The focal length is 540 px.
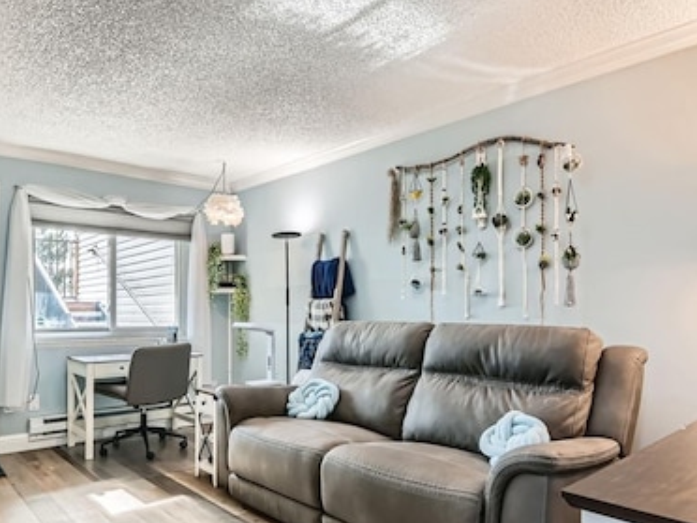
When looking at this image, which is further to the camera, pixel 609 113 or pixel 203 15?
pixel 609 113

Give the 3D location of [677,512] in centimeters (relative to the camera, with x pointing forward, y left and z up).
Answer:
(88, -50, -40)

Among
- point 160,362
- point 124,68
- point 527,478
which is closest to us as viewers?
point 527,478

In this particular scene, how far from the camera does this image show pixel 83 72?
112 inches

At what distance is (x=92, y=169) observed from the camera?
4491 millimetres

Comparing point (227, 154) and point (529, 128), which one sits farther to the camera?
point (227, 154)

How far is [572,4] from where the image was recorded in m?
2.52

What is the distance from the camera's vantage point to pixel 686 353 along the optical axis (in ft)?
8.79

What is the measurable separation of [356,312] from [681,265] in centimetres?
206

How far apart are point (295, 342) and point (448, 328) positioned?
202 centimetres

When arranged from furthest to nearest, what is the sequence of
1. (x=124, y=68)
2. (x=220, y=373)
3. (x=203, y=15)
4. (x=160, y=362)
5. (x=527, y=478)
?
(x=220, y=373), (x=160, y=362), (x=124, y=68), (x=203, y=15), (x=527, y=478)

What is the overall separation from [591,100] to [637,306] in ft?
3.62

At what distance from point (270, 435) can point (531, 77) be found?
2.44 metres

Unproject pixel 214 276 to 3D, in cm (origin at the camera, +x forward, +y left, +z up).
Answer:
(514, 134, -16)

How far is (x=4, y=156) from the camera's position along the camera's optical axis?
4002 mm

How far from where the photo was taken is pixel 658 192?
2831mm

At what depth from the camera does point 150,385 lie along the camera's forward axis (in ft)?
12.5

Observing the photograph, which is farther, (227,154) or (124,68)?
(227,154)

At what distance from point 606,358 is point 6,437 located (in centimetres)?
411

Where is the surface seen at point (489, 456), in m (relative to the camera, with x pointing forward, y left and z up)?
(2.33, -0.59, -0.84)

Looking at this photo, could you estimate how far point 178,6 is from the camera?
228cm

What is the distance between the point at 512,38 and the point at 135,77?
1950mm

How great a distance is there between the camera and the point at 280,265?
16.0ft
